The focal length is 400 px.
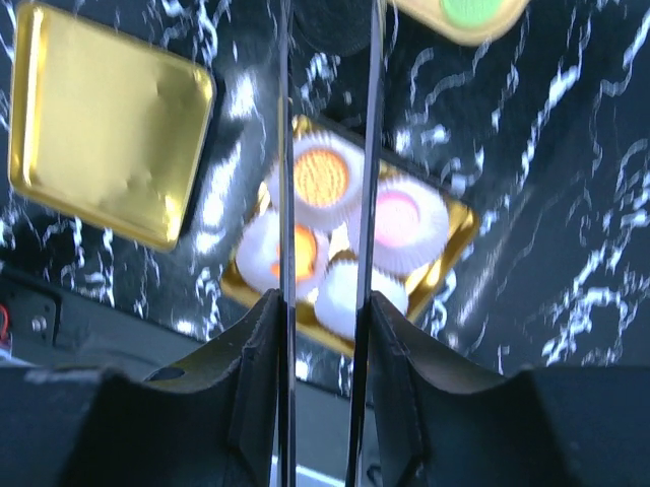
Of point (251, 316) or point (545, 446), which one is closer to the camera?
point (545, 446)

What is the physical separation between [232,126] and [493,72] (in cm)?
22.3

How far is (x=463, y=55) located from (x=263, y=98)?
0.168 metres

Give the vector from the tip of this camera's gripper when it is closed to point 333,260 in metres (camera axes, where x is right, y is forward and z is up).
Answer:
(0.006, 0.207, 0.008)

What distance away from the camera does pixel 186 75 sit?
340mm

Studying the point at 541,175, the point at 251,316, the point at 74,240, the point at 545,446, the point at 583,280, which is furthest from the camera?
the point at 74,240

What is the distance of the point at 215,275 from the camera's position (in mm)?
409

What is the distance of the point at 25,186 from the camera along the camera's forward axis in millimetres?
390

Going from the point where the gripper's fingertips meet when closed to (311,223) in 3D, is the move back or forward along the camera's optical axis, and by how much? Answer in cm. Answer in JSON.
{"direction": "forward", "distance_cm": 20.4}

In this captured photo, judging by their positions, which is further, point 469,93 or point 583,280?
point 583,280

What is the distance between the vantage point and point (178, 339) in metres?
0.440

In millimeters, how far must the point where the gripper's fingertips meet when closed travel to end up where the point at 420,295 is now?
217

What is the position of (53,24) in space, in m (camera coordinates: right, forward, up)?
(-0.236, 0.337, 0.191)

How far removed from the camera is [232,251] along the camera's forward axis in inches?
15.61

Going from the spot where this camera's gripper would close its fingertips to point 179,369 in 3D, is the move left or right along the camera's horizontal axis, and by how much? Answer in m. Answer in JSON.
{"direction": "left", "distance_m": 0.028}

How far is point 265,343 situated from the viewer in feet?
0.312

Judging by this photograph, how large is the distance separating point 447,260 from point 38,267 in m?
0.429

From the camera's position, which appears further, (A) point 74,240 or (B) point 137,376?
(B) point 137,376

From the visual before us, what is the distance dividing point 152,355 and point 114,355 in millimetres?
48

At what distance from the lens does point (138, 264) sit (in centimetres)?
41.5

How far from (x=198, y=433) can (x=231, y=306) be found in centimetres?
38.1

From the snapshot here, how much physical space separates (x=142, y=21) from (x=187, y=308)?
0.274 meters

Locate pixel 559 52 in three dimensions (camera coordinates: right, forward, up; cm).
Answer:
(17.9, 30.6, 15.2)

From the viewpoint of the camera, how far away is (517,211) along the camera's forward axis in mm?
352

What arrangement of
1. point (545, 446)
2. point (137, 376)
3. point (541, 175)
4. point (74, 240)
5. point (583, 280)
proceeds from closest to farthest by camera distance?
point (545, 446) → point (541, 175) → point (583, 280) → point (74, 240) → point (137, 376)

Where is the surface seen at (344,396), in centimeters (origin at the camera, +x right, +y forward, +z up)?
(1.8, 44.5, -16.6)

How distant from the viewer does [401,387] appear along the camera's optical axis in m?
0.063
